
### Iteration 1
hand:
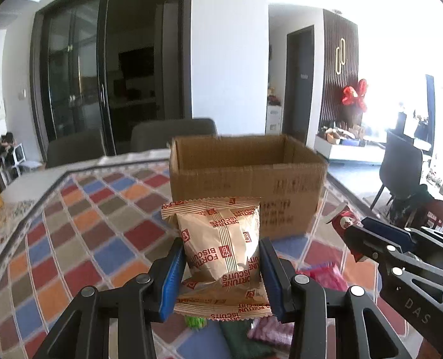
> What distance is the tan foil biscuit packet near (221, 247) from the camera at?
10.0cm
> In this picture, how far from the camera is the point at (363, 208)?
40.1cm
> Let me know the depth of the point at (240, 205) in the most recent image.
13.0cm
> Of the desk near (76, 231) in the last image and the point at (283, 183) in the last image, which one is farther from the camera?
the desk near (76, 231) in the last image

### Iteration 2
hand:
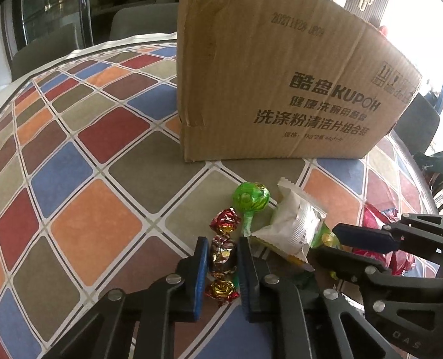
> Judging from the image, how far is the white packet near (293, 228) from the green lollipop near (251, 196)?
3.6cm
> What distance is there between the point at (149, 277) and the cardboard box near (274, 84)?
14.9cm
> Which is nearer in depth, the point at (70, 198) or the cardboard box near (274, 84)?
the cardboard box near (274, 84)

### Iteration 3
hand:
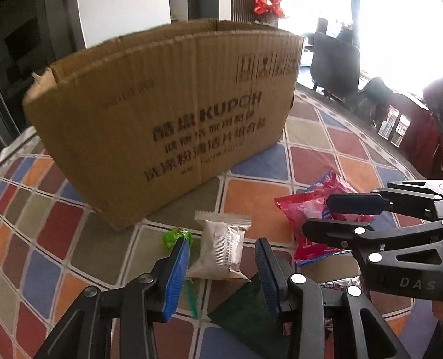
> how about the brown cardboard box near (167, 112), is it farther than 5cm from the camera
yes

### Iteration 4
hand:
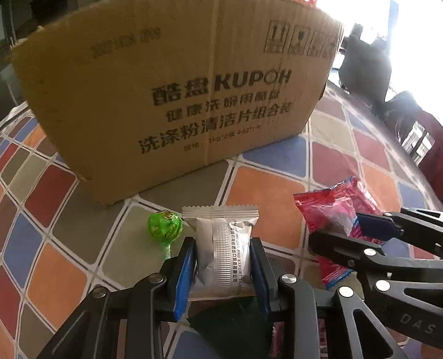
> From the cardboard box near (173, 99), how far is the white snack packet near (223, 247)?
8.9cm
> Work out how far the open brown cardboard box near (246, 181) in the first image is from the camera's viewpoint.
24.8cm

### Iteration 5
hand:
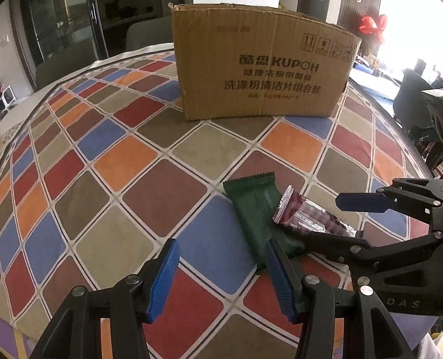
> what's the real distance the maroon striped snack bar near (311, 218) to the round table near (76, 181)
26.8cm

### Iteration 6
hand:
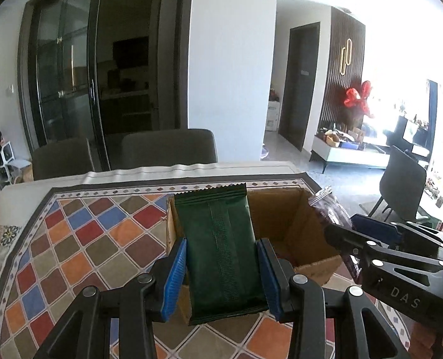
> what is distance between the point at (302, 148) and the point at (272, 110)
101.3cm
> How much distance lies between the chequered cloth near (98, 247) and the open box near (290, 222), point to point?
41.8cm
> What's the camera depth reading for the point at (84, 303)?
5.2cm
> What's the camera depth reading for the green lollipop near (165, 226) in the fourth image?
12.3cm
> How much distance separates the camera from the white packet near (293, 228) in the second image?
11.6cm
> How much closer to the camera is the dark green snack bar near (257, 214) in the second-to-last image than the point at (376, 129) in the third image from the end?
10.2cm
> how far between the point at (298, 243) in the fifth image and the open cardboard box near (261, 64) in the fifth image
19.1cm
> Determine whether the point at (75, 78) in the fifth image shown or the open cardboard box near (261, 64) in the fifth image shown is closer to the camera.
the open cardboard box near (261, 64) in the fifth image shown
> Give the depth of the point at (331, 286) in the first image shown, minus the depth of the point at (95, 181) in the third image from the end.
9.6cm
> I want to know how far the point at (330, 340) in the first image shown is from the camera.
15.2cm
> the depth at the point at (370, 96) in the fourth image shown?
93.1cm
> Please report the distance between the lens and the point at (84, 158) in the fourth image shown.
9.9cm
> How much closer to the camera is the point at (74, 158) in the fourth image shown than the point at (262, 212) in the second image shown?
5.6cm
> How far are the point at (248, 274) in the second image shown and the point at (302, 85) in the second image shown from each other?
11.8cm
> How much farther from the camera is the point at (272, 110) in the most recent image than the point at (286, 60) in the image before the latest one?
318.4cm
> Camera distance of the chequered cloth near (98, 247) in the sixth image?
35.1cm
